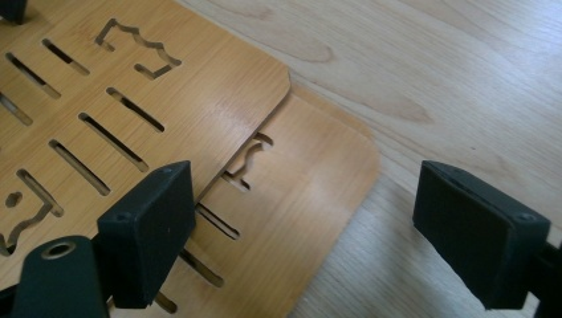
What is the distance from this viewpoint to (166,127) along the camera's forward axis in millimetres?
115

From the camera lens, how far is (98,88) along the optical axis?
0.409 feet

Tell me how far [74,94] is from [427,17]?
0.547ft

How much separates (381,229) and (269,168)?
0.150 ft

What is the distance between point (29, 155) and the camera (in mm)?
114

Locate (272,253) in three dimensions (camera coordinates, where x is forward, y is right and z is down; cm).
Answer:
(9.5, -0.3, 3.1)

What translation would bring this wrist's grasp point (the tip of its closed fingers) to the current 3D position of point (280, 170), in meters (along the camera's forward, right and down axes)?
(-0.006, -0.009, -0.002)

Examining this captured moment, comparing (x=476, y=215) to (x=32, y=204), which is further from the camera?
(x=32, y=204)

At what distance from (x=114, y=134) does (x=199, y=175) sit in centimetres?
4.1

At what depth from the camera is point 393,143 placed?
0.116 m

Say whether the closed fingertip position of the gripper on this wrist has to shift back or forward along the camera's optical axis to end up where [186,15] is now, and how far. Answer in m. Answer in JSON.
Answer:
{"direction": "forward", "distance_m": 0.025}

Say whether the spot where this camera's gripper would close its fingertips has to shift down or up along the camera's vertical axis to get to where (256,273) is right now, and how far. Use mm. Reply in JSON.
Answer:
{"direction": "down", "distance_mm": 31}

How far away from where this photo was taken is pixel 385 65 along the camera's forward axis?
0.130 meters

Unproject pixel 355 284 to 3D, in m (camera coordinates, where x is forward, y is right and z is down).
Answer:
(0.097, 0.025, 0.042)

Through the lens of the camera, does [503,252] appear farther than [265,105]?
No

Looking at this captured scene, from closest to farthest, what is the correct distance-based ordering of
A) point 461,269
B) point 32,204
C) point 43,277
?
point 43,277
point 461,269
point 32,204

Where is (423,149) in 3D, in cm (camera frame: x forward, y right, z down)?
(11.4, 5.7, -0.4)

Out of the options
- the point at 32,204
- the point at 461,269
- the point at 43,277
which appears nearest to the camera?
the point at 43,277

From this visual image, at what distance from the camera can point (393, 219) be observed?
10.4 centimetres

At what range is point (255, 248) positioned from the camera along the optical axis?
96 mm

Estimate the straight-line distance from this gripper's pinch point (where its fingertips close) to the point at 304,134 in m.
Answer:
0.016

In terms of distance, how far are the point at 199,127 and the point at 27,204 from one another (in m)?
0.069

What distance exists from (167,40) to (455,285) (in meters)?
0.152

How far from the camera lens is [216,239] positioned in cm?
9.8

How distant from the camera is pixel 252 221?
9.9 centimetres

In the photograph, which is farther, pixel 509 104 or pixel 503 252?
pixel 509 104

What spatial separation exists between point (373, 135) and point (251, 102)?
5.1 cm
